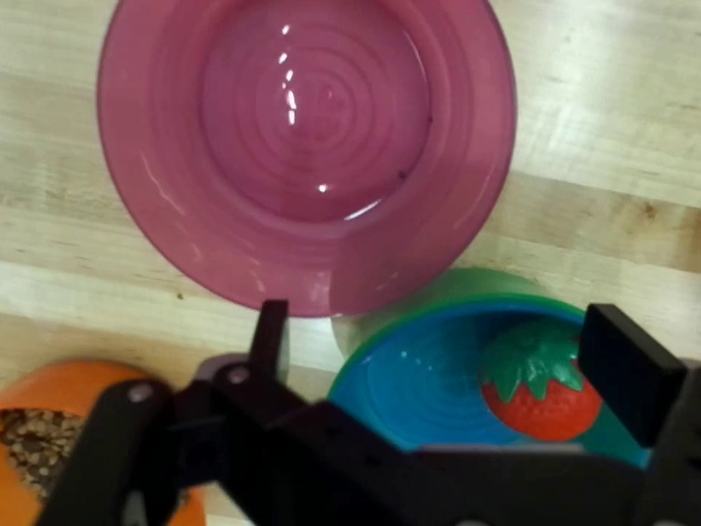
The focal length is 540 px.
<question>Okay, the strawberry at x=545, y=413 versus the spot at x=29, y=359: which one's closer to the camera?</question>
<answer>the strawberry at x=545, y=413</answer>
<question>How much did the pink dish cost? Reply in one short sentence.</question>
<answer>The photo can't show what the pink dish cost, so I can't tell.</answer>
<question>dist the pink bowl at x=316, y=109 to the strawberry at x=545, y=413? Give it in cm. Round it.</question>
<answer>13 centimetres</answer>
<question>Is the spot at x=110, y=389 nearer than 5 centimetres to the camera or not?</question>
<answer>nope</answer>
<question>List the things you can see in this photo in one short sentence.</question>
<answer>There is a pink dish, a blue and green bowl with a toy strawberry in it, an orange container of small brown bits, a black gripper and a wooden surface.</answer>
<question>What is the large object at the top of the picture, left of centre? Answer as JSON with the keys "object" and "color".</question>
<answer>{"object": "round dish", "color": "pink"}</answer>
<question>Which of the pink bowl at x=316, y=109 and the blue bowl at x=411, y=398 is at the front, depth-wise?</question>
<answer>the pink bowl</answer>
